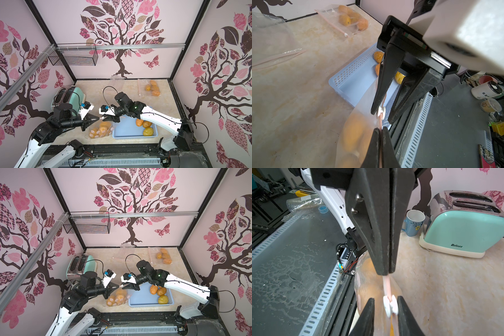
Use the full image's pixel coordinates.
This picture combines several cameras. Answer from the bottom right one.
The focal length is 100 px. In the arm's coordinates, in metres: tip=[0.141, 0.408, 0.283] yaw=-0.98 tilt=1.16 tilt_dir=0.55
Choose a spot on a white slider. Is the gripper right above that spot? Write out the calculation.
White slider: at (390, 306)
Where the gripper would land: (386, 302)
Error right in the image: about 0.002 m
Error up in the image: about -0.004 m
Image right, in the arm's axes = (cos(yaw), sin(yaw)) = (cos(-0.98), sin(-0.98)) = (0.557, -0.830)
Image up, in the arm's axes = (-sin(yaw), cos(yaw)) = (0.830, 0.557)
Move = error right * image right + error up * image up = 0.002 * (0.557, -0.830) + (-0.004) * (0.830, 0.557) = (-0.002, -0.004) m
New position = tip + move = (0.141, 0.408) + (-0.002, -0.004) = (0.139, 0.404) m
Length of the move = sqrt((-0.002)^2 + (-0.004)^2) = 0.004 m
Lined up (within 0.02 m)? 0.004 < 0.02, so yes
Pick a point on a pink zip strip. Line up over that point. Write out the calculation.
Pink zip strip: at (387, 285)
Where the gripper would land: (386, 302)
Error right in the image: about -0.001 m
Error up in the image: about 0.010 m
Image right, in the arm's axes = (cos(yaw), sin(yaw)) = (cos(-0.98), sin(-0.98)) = (0.557, -0.830)
Image up, in the arm's axes = (-sin(yaw), cos(yaw)) = (0.830, 0.557)
Move = error right * image right + error up * image up = -0.001 * (0.557, -0.830) + 0.010 * (0.830, 0.557) = (0.008, 0.006) m
New position = tip + move = (0.141, 0.408) + (0.008, 0.006) = (0.149, 0.414) m
Length of the move = sqrt(0.008^2 + 0.006^2) = 0.010 m
Lined up already (within 0.02 m)? 0.010 < 0.02, so yes
